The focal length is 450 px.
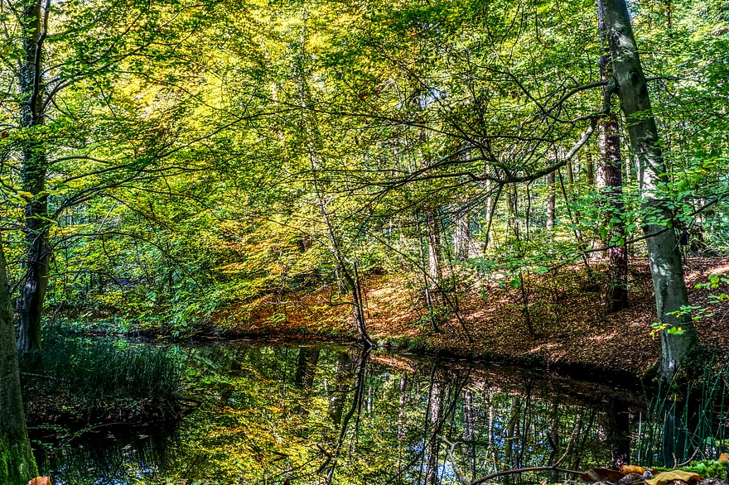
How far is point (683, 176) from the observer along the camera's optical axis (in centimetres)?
386

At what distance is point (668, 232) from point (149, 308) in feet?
27.4

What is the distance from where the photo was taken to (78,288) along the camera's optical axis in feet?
33.1

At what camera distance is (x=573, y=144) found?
762 cm

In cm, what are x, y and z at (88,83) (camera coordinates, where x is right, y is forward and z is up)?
(-357, 592, 206)

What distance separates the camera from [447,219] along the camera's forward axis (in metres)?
7.90

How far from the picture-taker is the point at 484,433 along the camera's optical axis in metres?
5.82

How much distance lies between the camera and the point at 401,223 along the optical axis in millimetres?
6421

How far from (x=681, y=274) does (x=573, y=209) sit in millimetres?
2264

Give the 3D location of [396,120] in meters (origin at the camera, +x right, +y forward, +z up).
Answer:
(0.38, 5.36, 1.43)

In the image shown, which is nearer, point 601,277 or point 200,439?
point 200,439

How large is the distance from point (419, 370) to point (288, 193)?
16.3 feet

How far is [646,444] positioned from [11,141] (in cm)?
766

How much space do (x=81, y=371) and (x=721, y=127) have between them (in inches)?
407

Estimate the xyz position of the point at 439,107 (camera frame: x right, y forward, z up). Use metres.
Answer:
(0.94, 5.69, 1.68)

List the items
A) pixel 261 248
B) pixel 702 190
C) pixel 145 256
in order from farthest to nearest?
pixel 261 248
pixel 145 256
pixel 702 190

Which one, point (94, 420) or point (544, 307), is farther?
point (544, 307)

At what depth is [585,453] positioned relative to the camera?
5.03m

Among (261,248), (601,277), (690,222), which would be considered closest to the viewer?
(690,222)

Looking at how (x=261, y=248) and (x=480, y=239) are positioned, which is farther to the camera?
(x=261, y=248)

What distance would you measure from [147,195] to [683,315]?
7.95 meters

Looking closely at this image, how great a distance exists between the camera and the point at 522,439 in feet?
18.2

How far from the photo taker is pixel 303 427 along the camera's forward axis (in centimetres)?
652
